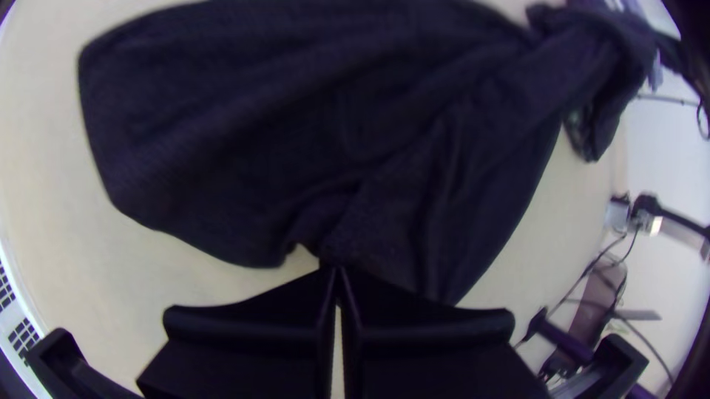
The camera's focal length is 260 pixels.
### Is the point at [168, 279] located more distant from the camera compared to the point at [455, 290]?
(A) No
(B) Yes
A

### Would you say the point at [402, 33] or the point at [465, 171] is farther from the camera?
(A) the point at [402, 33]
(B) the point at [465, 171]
B

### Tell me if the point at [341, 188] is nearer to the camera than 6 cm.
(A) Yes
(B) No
B

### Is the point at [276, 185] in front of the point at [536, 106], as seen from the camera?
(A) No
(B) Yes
B

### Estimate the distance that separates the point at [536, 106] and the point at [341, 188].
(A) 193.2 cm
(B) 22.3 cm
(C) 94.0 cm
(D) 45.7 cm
B

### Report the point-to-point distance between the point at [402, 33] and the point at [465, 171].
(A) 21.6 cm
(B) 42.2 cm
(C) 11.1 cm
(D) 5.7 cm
C

